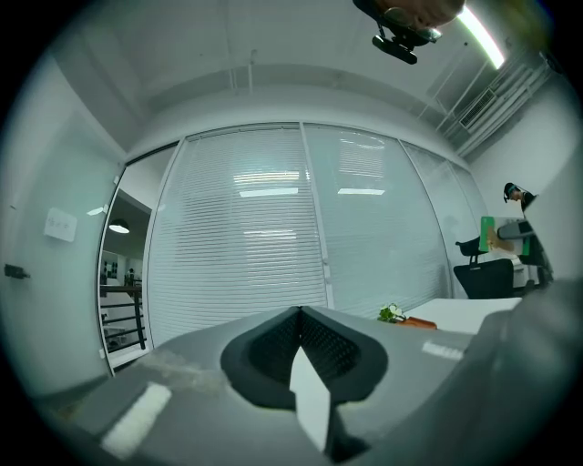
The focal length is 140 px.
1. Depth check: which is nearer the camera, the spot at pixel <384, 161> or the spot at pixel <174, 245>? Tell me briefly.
Closer: the spot at pixel <174, 245>
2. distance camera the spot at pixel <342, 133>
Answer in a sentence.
It's roughly 103.7 centimeters from the lens.
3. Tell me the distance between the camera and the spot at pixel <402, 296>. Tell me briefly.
Roughly 67.1 centimeters from the viewpoint.
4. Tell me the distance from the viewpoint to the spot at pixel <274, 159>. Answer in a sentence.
The depth is 89.3 centimeters.
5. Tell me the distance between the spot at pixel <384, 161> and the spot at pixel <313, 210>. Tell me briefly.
84.9 centimeters or so.
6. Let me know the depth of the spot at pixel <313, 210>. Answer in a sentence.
I'd estimate 78.8 centimeters.
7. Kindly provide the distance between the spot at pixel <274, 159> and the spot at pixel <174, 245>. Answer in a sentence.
My estimate is 85.9 centimeters.
